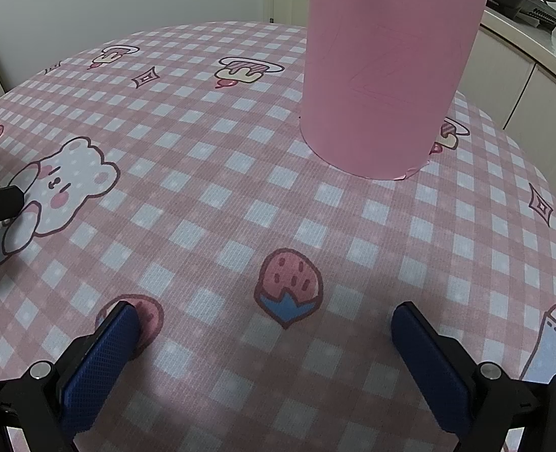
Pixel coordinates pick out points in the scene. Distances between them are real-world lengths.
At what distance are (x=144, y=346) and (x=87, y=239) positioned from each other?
6.1 cm

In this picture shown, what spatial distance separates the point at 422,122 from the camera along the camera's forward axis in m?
0.126

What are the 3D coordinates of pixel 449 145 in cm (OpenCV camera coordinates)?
(11.0, -5.1, 17.5)

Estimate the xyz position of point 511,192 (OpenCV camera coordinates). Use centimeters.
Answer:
(14.5, -2.0, 15.4)

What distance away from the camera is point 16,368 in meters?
0.088

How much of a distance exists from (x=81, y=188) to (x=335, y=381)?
15.4cm

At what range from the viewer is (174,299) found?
0.114m

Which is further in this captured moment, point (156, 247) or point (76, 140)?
point (76, 140)

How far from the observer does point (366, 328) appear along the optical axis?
0.362 feet

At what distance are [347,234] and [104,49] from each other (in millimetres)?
307

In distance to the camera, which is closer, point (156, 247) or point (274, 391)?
point (274, 391)

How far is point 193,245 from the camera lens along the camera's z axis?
128 millimetres

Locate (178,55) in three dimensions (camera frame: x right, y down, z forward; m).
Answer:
(-0.085, -0.148, 0.233)

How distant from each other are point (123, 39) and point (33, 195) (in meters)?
0.226

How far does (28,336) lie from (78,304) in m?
0.031

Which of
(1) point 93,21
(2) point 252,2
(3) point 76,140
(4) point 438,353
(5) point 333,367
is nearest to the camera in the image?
(4) point 438,353

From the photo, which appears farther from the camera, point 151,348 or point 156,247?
point 156,247

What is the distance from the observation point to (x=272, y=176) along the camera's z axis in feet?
0.498

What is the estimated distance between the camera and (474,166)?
0.541ft

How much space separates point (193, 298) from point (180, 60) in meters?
0.205

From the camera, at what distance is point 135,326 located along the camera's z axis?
0.334ft

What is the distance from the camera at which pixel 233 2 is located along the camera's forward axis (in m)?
1.269

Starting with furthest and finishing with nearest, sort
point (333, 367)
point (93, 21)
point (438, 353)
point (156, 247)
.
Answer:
point (93, 21)
point (156, 247)
point (333, 367)
point (438, 353)
